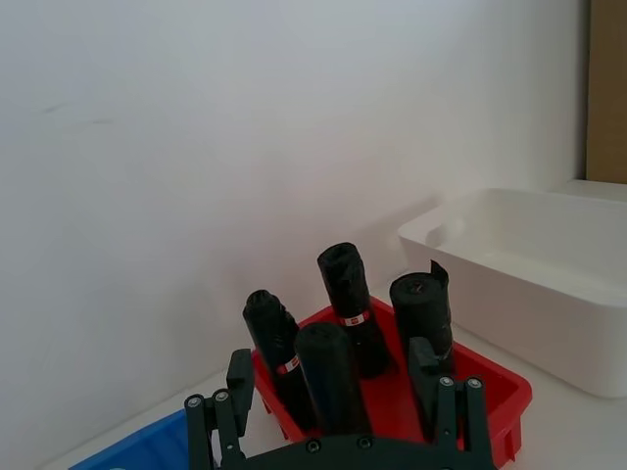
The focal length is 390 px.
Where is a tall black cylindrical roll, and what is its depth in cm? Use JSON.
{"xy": [323, 345], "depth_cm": 26.7}
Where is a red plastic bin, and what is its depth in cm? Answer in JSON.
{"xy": [388, 399], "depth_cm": 41.3}
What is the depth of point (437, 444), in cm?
13.9
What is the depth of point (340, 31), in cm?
50.5
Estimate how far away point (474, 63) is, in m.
0.624
